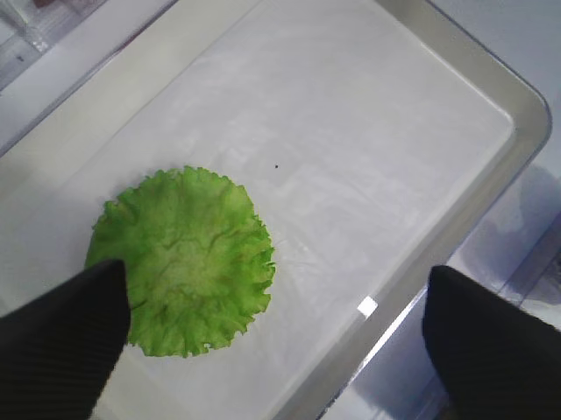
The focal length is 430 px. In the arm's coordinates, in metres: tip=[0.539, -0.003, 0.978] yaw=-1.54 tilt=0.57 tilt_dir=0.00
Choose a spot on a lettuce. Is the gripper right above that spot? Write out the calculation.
Lettuce: at (189, 236)
Going straight down, the gripper lands at: (275, 282)
Offset right in the image ≈ -0.054 m
Offset up in the image ≈ 0.029 m
Image right, in the arm's axes = (cos(yaw), sin(yaw)) = (cos(-1.54), sin(-1.54)) = (0.031, -1.000)
Image up, in the arm's axes = (-sin(yaw), cos(yaw)) = (1.000, 0.031)
Move = offset right × image right + offset up × image up = -0.054 × (0.031, -1.000) + 0.029 × (1.000, 0.031) = (0.027, 0.055) m
Goal = tip + move = (0.539, -0.003) + (0.027, 0.055) = (0.566, 0.052) m
Length of the move = √(0.027² + 0.055²) = 0.061 m
Lined up (within 0.02 m)? 0.061 ≥ 0.02, so no
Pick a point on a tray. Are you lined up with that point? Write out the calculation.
Tray: at (394, 129)
Going straight down, the gripper lands at: (275, 282)
Offset right in the image ≈ 0.086 m
Offset up in the image ≈ 0.110 m
Image right, in the arm's axes = (cos(yaw), sin(yaw)) = (cos(-1.54), sin(-1.54)) = (0.031, -1.000)
Image up, in the arm's axes = (-sin(yaw), cos(yaw)) = (1.000, 0.031)
Move = offset right × image right + offset up × image up = 0.086 × (0.031, -1.000) + 0.110 × (1.000, 0.031) = (0.113, -0.083) m
Goal = tip + move = (0.539, -0.003) + (0.113, -0.083) = (0.652, -0.086) m
Length of the move = √(0.113² + (-0.083)²) = 0.140 m
Lined up (within 0.02 m)? 0.140 ≥ 0.02, so no
